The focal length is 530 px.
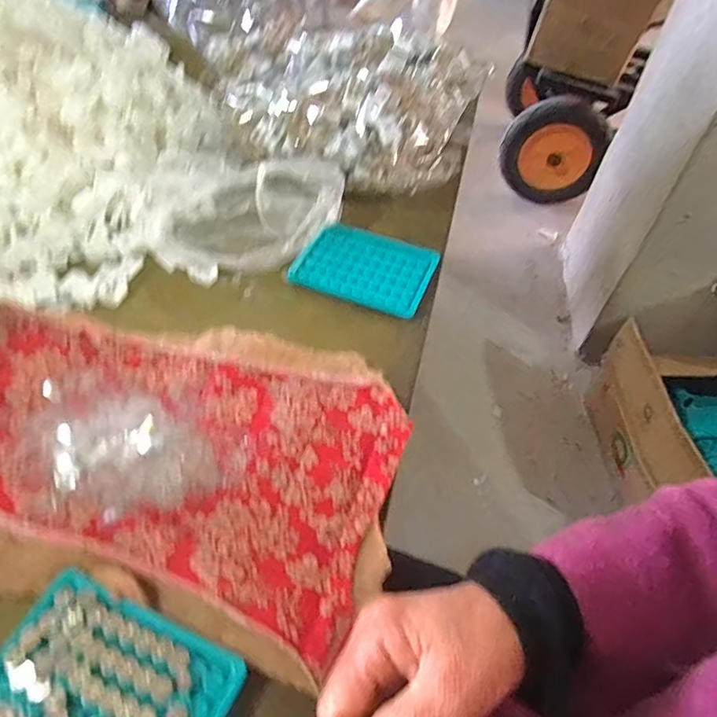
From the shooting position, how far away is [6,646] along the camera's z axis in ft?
0.999

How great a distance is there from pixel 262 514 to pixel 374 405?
0.120 m

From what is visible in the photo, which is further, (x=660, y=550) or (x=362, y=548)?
(x=362, y=548)

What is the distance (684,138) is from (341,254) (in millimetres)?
744

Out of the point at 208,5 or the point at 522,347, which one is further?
the point at 522,347

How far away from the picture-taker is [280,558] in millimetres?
355

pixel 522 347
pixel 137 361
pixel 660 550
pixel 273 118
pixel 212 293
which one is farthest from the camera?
pixel 522 347

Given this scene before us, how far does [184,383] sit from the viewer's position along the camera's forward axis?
0.432m

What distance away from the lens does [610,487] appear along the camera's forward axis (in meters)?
1.131

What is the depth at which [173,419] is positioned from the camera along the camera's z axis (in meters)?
0.414

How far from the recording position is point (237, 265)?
20.50 inches

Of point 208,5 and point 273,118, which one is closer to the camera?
point 273,118

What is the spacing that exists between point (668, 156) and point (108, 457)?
3.408ft

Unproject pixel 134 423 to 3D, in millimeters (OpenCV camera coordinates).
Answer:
(-171, 50, 409)

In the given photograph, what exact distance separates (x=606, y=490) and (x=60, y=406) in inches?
42.28

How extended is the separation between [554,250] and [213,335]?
141.1 cm

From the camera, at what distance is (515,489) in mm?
1147

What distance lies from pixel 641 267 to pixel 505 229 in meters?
0.598

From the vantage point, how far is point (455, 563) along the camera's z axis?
3.410 feet

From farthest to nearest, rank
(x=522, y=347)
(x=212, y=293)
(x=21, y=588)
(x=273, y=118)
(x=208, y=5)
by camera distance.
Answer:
(x=522, y=347) → (x=208, y=5) → (x=273, y=118) → (x=212, y=293) → (x=21, y=588)

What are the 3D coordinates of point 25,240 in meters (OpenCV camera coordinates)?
(-0.320, -0.114, 0.514)

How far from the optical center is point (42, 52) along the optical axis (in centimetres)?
56.7

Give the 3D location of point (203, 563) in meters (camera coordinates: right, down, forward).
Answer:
(-0.101, 0.133, 0.348)
